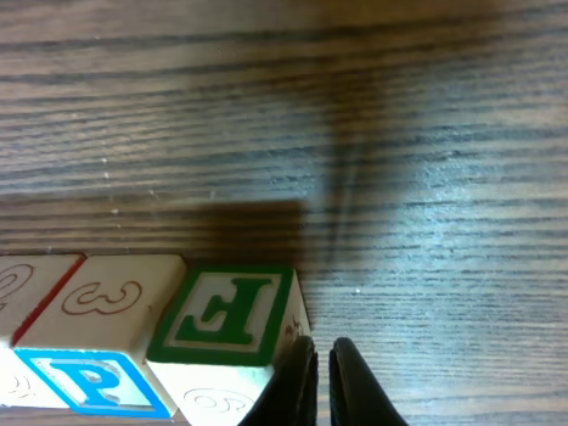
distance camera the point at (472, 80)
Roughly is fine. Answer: Roughly 7 centimeters.
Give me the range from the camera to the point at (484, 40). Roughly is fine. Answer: Roughly 6 centimeters.
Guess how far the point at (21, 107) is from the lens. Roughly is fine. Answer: Roughly 9 centimeters.
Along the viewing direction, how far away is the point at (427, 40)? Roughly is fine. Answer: Roughly 6 centimeters.
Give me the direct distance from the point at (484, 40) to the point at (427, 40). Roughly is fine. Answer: Roughly 1 centimeter.
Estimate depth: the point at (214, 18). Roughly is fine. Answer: Roughly 7 centimeters.
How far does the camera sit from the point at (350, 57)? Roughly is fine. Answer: Roughly 7 centimeters.
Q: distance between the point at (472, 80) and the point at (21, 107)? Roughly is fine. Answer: Roughly 9 centimeters.
